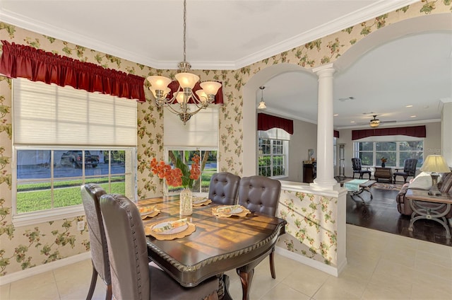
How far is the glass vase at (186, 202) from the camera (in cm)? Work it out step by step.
Edge pixels: (186, 188), (185, 216)
Real size ~ 25.6 cm
Size in the image = sqrt((186 - 185)**2 + (216 - 188)**2) = 28 px
Focal length ~ 210 px
Depth = focal length * real size / size in the image = 210 * 25.6 / 28 = 192.0 cm
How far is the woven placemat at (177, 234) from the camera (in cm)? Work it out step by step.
Edge pixels: (145, 233), (195, 229)
Real size ~ 35.3 cm
Size in the image = sqrt((195 - 145)**2 + (233 - 229)**2) = 50 px
Depth = focal length * real size / size in the image = 210 * 35.3 / 50 = 148.3 cm
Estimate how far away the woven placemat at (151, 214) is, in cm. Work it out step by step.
Edge pixels: (141, 218), (160, 210)
Real size ~ 17.9 cm
Size in the image = sqrt((160 - 141)**2 + (218 - 210)**2) = 21 px
Depth = focal length * real size / size in the image = 210 * 17.9 / 21 = 179.0 cm
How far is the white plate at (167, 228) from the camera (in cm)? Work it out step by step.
Edge pixels: (150, 230), (189, 225)
Real size ~ 28.2 cm
Size in the image = sqrt((189 - 150)**2 + (230 - 225)**2) = 39 px
Depth = focal length * real size / size in the image = 210 * 28.2 / 39 = 151.8 cm
